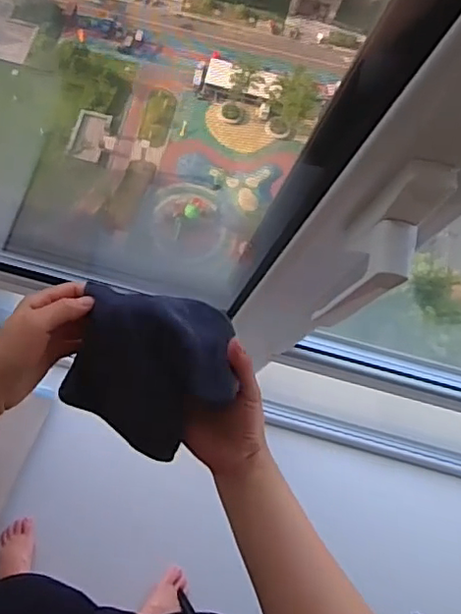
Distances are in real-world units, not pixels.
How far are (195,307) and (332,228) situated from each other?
0.458 feet

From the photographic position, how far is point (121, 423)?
0.501m

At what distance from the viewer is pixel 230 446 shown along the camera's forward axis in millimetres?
501

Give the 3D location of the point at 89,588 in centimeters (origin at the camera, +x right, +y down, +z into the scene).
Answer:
(-34.2, 64.6, 132.8)

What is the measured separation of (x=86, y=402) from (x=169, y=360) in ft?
0.299

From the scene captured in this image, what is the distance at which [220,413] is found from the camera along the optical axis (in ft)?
1.647

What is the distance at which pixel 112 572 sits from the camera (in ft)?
4.437

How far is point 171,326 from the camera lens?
453mm

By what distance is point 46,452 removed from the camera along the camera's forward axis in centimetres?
133.0

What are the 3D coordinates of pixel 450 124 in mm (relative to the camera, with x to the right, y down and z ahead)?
(133, -118, 373)

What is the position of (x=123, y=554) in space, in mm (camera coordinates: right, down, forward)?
(-270, 577, 1359)

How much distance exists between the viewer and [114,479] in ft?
4.505

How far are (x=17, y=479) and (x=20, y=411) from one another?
6.37 inches

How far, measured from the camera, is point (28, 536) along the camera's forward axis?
4.145 ft

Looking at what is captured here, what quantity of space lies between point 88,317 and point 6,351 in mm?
73

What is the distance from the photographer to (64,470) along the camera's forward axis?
1344 mm

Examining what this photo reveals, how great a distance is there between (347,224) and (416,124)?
0.430 ft

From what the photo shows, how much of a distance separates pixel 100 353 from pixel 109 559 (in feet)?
3.467
